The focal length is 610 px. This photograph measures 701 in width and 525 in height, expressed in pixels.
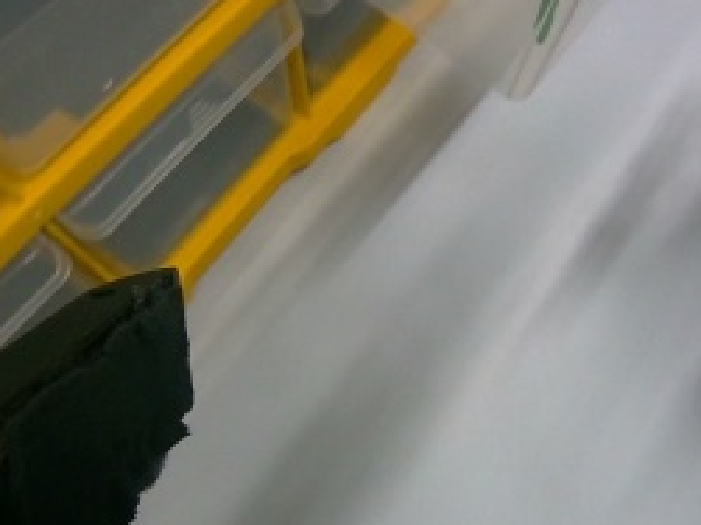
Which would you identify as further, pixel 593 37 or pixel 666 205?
pixel 593 37

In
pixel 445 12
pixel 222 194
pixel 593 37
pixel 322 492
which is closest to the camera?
pixel 445 12

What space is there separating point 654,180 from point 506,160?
0.08m

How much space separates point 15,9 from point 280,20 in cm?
9.7

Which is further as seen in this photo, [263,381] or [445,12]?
[263,381]

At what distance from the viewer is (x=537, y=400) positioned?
0.28m

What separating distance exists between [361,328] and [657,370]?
5.75 inches

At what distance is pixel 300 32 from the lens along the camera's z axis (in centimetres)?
24.2

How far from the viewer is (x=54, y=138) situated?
0.19 m

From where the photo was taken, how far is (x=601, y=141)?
32.7 cm

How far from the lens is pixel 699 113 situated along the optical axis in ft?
1.09

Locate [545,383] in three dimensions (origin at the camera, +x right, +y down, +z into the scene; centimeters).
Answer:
(9.3, 5.8, 27.9)

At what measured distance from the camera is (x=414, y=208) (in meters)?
0.32

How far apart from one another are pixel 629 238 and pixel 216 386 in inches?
8.65

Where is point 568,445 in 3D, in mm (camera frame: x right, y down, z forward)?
(101, 85, 269)

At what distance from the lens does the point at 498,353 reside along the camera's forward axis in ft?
0.94

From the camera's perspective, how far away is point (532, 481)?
10.38 inches

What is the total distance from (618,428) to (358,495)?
0.12 metres

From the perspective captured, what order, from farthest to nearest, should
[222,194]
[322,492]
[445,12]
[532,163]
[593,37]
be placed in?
1. [593,37]
2. [532,163]
3. [222,194]
4. [322,492]
5. [445,12]

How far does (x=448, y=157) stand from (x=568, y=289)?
0.314ft

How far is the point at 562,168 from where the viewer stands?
1.056ft

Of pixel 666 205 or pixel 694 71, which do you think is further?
pixel 694 71

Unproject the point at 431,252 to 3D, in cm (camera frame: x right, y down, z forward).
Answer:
(4.2, -0.5, 30.7)
